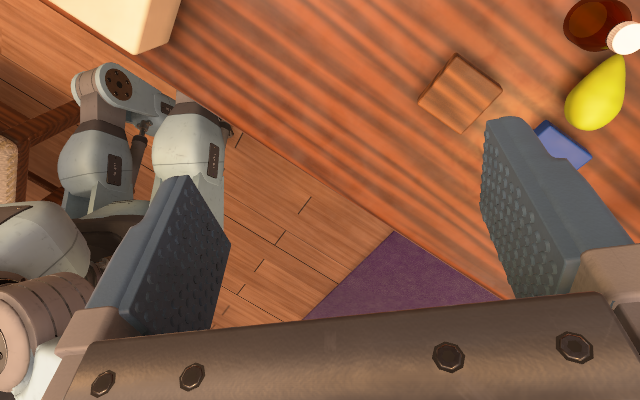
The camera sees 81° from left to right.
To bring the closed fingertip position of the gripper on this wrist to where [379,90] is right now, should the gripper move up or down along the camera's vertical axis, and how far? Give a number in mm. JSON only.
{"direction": "up", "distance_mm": 179}

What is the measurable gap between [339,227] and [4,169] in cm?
129.5

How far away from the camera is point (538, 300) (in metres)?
0.061

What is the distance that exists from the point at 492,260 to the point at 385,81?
42.6 cm

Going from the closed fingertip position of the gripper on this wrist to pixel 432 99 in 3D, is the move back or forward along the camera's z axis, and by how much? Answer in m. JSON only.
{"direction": "forward", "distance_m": 0.454}

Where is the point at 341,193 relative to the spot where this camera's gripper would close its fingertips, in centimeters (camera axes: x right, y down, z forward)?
(3.7, -1.0, 62.8)

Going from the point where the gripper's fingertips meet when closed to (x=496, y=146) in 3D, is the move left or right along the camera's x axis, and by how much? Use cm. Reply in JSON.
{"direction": "right", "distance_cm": 4.2}

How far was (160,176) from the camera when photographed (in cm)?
92.1

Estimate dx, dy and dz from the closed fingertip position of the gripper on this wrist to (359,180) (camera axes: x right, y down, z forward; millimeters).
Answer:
(70, -35, 598)

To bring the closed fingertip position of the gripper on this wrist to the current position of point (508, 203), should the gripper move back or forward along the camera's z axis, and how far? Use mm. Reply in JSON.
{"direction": "back", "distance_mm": 32}

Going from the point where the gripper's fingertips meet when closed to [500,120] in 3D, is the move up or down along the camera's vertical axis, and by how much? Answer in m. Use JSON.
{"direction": "up", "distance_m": 0.020}

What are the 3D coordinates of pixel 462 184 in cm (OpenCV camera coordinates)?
(26.0, -2.8, 68.6)

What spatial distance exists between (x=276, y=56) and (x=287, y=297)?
174.5cm

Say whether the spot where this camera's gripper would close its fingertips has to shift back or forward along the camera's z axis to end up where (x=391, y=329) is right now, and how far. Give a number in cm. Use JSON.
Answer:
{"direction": "back", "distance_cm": 6.8}

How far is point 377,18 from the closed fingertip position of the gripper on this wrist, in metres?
0.519

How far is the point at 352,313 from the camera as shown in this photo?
210.1 cm

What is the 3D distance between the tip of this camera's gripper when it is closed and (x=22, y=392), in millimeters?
472

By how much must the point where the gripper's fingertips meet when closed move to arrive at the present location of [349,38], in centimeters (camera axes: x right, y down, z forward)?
(4.0, -25.1, 46.0)

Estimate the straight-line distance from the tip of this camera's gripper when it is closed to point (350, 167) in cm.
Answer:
59.2

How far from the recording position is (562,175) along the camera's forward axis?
0.087 m
